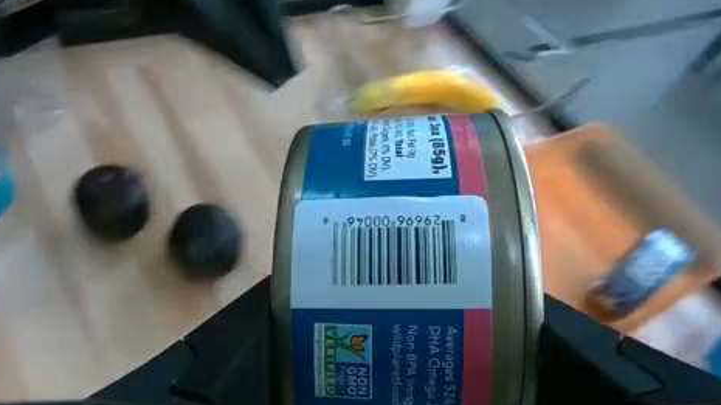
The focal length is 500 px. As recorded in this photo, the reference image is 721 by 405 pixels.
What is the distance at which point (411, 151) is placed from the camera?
0.094m

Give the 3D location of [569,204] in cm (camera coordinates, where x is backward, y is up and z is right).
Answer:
(-54.6, -0.2, 22.4)

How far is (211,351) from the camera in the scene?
0.227 feet

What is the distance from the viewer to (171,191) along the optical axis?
0.427 meters

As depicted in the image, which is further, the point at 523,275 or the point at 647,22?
the point at 647,22

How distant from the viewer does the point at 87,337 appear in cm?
33.6

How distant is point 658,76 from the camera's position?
104.67 inches

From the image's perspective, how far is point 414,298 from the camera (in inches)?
3.20

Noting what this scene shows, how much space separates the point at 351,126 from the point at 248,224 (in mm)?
338

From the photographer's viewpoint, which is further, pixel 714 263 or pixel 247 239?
pixel 714 263

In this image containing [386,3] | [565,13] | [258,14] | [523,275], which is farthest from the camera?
[565,13]

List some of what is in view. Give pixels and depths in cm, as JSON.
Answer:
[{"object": "labelled can", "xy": [402, 304], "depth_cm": 8.1}]

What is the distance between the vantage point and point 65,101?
0.460 metres

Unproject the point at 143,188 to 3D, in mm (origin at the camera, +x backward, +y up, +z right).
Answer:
(-377, 11, -164)

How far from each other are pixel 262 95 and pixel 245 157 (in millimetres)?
92

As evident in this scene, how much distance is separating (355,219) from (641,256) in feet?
1.305

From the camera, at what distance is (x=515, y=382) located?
8.1 centimetres

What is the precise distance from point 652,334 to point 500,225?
1.532 feet
